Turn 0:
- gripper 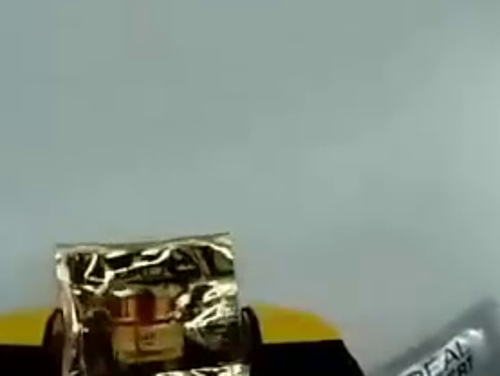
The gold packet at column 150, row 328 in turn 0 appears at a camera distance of 11.3 centimeters.
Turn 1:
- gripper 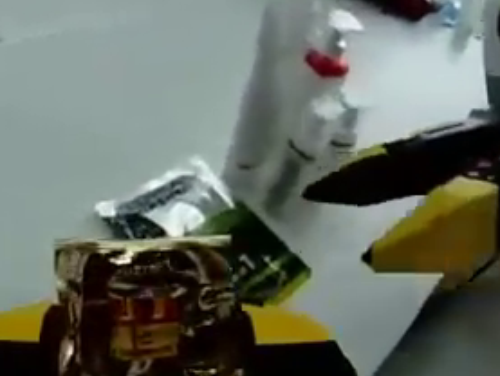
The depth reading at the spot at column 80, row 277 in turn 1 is 11.6 centimeters.
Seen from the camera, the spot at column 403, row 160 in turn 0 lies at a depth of 19.0 centimeters.
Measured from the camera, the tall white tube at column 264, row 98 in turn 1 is 29.2 centimeters away.
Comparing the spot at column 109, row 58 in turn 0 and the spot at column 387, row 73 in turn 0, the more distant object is the spot at column 387, row 73 in turn 0.
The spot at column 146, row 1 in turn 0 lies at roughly 19.6 centimeters from the camera.
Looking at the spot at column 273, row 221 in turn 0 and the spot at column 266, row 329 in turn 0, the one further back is the spot at column 273, row 221 in turn 0.
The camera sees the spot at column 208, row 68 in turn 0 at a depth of 18.5 centimeters.
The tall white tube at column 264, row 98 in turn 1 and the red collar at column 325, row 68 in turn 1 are 6.8 centimeters apart.
